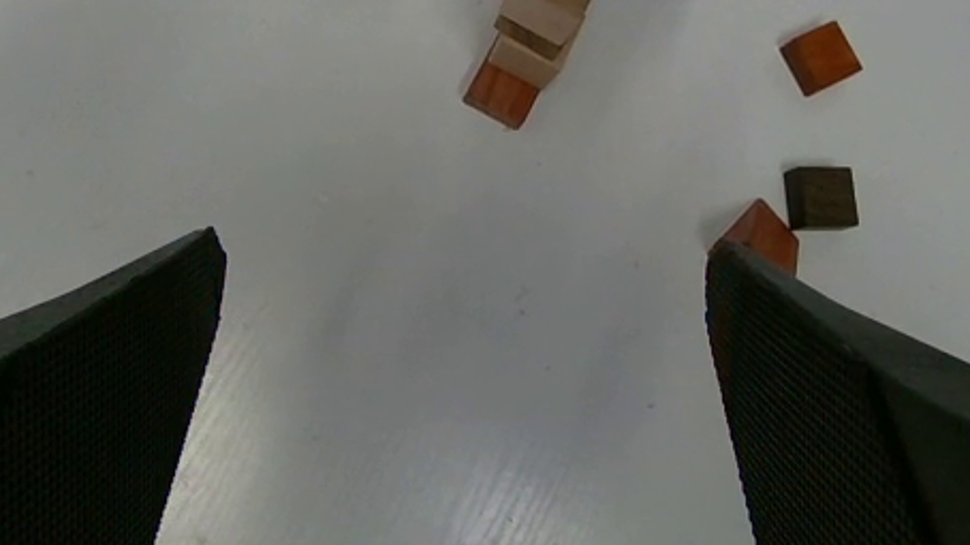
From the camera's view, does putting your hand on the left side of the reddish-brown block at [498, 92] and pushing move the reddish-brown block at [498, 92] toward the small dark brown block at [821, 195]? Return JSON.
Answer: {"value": "yes"}
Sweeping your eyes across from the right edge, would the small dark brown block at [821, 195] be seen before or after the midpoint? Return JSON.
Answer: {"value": "before"}
